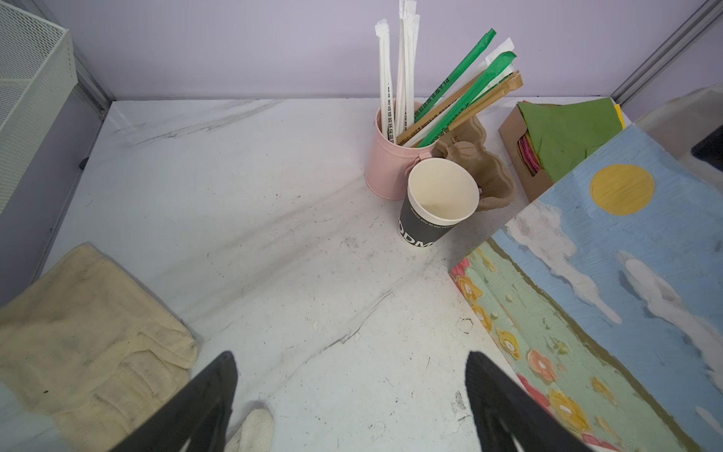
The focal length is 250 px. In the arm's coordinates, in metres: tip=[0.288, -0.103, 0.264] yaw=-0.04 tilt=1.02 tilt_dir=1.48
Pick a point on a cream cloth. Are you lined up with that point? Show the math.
Cream cloth: pixel (99, 353)
Going straight down, the gripper lands at: (334, 384)
Gap right in the picture: about -0.269 m
Gap up in the picture: about 0.029 m
Picture right, in the arm's axes = (cos(yaw), sin(yaw)) = (cos(-0.04), sin(-0.04)) = (0.999, -0.040)
Picture up, in the arm's axes = (-sin(yaw), cos(yaw)) = (0.040, 0.999)
Move = gap right * picture right + gap up * picture up = -0.269 * (0.999, -0.040) + 0.029 * (0.040, 0.999) = (-0.268, 0.040) m
Goal = tip + move = (0.288, -0.103) + (-0.268, 0.040) = (0.020, -0.063) m
Length of the move = sqrt((-0.268)^2 + 0.040^2) = 0.271 m
Lined up (within 0.02 m)? 0.271 >= 0.02, so no
